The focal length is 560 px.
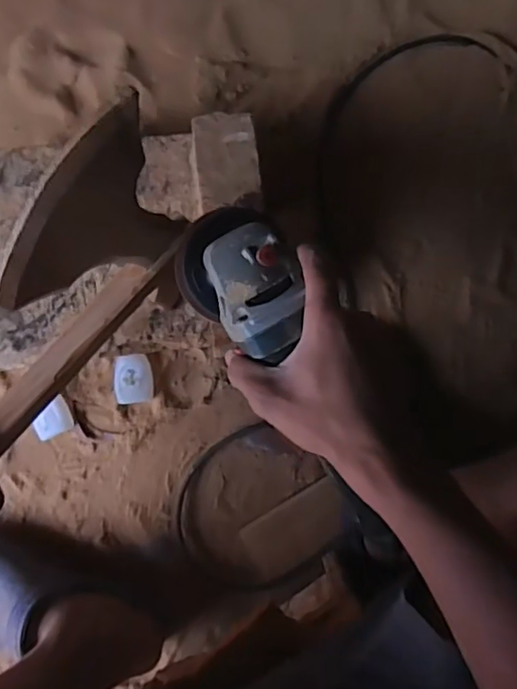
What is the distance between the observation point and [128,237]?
40.2 centimetres

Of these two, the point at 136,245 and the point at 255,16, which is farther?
the point at 255,16

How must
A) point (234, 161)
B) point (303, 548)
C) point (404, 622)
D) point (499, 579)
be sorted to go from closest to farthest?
point (499, 579) → point (404, 622) → point (234, 161) → point (303, 548)

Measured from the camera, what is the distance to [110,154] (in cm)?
32.9

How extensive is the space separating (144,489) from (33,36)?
1.894 ft

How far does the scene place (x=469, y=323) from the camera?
2.341ft

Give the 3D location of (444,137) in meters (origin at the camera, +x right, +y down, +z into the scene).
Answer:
(0.246, -0.272, 0.713)

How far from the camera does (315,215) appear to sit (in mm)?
711

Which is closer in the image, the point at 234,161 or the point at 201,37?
the point at 234,161

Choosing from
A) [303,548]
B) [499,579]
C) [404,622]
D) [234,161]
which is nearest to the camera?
[499,579]

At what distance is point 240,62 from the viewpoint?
28.01 inches

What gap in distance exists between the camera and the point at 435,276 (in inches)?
28.03

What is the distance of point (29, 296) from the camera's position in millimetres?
357

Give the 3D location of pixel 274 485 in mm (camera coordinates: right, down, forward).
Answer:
(22, 175, 701)

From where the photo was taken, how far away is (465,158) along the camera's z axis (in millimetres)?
717

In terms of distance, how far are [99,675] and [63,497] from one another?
0.202 m

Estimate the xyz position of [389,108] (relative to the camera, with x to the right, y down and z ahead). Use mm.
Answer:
(172, -307, 709)

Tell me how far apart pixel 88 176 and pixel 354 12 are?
55.4 cm

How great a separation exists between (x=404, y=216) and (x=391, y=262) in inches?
2.44

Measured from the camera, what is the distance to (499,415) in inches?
27.77

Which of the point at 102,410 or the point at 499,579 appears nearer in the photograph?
the point at 499,579

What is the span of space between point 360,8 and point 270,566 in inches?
28.01

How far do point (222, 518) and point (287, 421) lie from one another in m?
0.387
